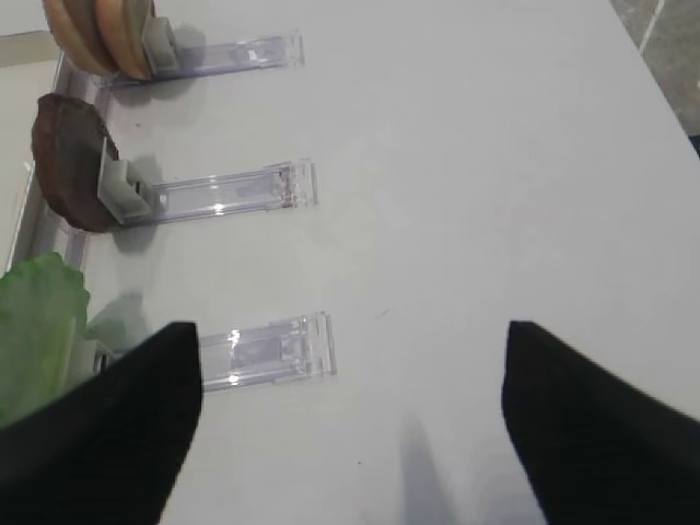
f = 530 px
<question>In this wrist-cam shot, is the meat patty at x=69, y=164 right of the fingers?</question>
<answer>No</answer>
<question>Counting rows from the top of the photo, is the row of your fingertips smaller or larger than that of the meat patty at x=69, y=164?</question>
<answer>The row number is larger for the fingertips.</answer>
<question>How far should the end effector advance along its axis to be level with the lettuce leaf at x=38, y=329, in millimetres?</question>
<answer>Still 115 millimetres.</answer>
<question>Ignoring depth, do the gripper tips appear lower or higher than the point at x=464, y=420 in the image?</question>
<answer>The gripper tips are higher in the image.</answer>
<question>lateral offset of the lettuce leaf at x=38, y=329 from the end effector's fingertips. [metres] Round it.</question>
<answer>It's 0.14 metres left.</answer>
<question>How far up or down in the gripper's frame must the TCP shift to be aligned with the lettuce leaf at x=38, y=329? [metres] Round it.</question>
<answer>The gripper should go 0.06 metres down.</answer>
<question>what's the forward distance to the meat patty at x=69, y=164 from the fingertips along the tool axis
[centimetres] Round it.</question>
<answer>19 centimetres from the fingertips.</answer>
